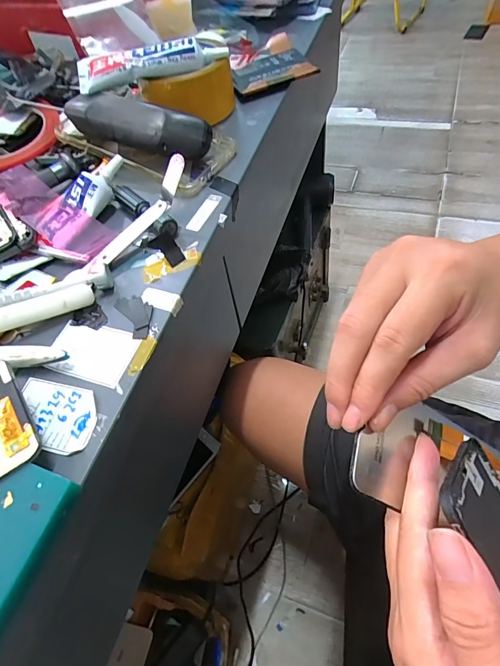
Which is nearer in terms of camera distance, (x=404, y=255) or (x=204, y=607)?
(x=404, y=255)

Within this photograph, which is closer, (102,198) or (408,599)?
(408,599)

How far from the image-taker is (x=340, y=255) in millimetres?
1282

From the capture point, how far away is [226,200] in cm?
33.3

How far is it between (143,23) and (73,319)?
1.263ft

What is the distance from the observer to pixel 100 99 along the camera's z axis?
0.354 m

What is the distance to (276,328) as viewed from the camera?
744mm

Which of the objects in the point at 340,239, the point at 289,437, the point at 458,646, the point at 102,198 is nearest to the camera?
the point at 458,646

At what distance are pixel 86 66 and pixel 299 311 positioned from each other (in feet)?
2.060

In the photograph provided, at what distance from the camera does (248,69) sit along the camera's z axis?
444mm

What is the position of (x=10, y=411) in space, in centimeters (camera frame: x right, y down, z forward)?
(-13.3, 4.3, 21.7)

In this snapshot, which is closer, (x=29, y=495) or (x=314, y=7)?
(x=29, y=495)

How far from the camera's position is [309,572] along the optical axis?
0.793 meters

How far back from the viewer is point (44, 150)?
0.395 metres

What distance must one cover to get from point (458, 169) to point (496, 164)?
0.415 feet

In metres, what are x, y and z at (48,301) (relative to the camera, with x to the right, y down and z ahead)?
(-0.138, -0.022, 0.266)

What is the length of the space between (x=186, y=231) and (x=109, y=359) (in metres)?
0.124

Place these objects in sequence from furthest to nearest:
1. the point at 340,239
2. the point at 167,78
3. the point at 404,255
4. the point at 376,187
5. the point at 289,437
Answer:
the point at 376,187
the point at 340,239
the point at 289,437
the point at 167,78
the point at 404,255

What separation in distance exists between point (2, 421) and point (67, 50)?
0.474 m

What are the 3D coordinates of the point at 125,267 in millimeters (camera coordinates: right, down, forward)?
(-96, -50, 301)

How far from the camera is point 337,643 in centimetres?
72.6

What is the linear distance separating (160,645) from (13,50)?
0.908 metres

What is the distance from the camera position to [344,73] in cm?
215.0
